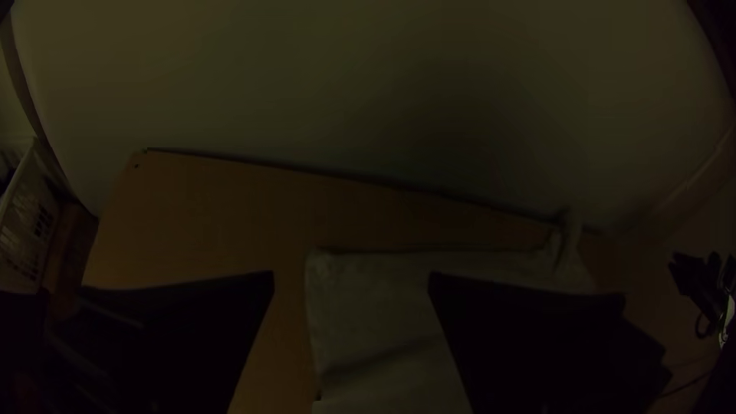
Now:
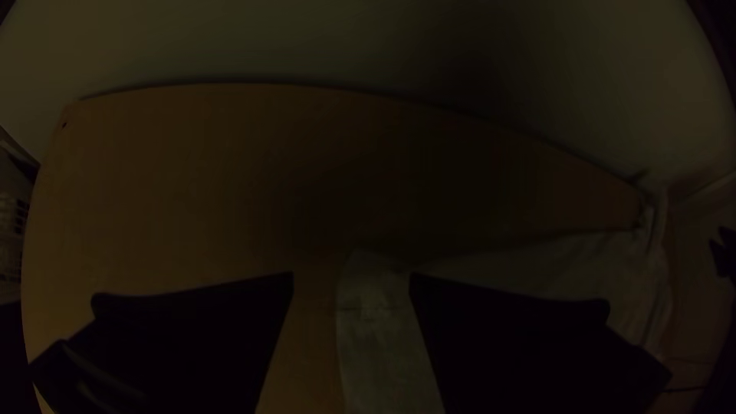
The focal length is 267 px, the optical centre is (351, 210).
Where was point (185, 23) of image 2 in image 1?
[236, 128]
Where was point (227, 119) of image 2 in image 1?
[258, 186]
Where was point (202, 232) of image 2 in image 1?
[246, 238]
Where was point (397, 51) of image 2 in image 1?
[345, 155]
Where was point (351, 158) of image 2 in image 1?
[318, 210]
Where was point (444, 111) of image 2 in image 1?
[369, 187]
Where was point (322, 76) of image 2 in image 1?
[306, 166]
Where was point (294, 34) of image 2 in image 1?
[293, 144]
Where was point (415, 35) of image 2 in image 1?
[353, 147]
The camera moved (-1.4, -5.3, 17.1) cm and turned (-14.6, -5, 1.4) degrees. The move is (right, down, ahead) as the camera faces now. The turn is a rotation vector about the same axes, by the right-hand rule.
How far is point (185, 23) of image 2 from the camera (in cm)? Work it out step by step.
In image 1: (236, 128)
Lens distortion: too large to triangulate
Depth by eye ≈ 12.0 cm
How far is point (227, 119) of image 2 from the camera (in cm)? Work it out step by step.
In image 1: (258, 186)
Lens distortion: too large to triangulate
Depth by eye ≈ 15.1 cm
